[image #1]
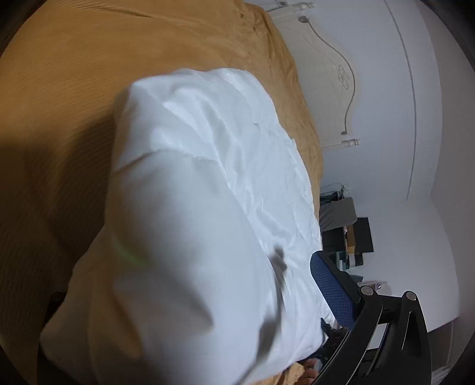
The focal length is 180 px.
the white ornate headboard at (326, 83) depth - 1.2 meters
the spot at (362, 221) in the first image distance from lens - 2.1 meters
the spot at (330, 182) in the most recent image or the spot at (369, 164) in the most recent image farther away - the spot at (330, 182) in the most recent image
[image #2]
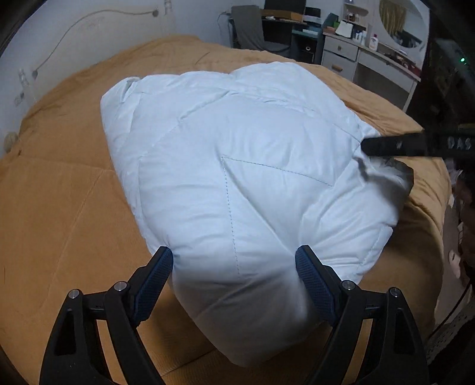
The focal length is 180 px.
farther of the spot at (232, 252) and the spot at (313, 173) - the spot at (313, 173)
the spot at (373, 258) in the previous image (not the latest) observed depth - 1.7 meters
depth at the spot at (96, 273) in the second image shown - 0.2 meters
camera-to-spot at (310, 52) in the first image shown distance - 1.0 meters
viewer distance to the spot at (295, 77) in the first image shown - 1.1 meters
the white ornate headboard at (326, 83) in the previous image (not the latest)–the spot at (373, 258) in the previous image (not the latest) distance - 2.1 meters
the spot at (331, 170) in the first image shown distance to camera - 2.0 meters
